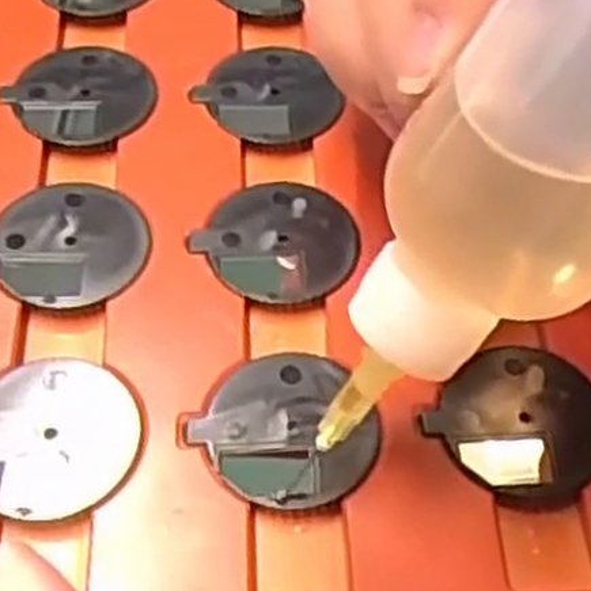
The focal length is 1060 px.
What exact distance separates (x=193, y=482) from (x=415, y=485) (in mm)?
36

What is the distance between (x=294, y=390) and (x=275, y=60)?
0.081 meters

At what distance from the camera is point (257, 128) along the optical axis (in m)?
0.220

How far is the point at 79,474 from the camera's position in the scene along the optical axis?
0.175 m

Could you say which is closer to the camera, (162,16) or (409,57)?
(409,57)

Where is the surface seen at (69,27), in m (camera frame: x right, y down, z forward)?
(-0.051, -0.060, 0.240)

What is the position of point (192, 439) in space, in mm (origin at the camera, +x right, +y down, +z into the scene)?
(-17, 24, 180)

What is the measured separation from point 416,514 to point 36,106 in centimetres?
11.4

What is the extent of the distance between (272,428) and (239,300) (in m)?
0.026

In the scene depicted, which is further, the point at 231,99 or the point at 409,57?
the point at 231,99

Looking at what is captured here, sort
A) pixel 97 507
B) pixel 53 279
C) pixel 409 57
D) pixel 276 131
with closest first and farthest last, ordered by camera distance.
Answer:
pixel 409 57
pixel 97 507
pixel 53 279
pixel 276 131

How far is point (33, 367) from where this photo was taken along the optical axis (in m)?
0.185

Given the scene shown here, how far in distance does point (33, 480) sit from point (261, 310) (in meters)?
0.050

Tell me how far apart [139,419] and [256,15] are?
4.17 inches

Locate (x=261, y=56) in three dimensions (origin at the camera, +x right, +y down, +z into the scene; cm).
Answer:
(-0.7, -5.2, 22.9)

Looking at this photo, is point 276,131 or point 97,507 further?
point 276,131

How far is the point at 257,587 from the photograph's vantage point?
0.167 m

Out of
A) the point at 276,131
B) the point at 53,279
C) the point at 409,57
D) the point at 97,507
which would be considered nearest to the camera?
the point at 409,57

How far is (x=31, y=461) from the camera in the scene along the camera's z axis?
177 millimetres

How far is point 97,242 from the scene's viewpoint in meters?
0.201

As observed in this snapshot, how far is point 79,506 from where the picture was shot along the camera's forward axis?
0.172 m

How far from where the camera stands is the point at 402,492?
0.175m

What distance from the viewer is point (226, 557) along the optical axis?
0.168 meters
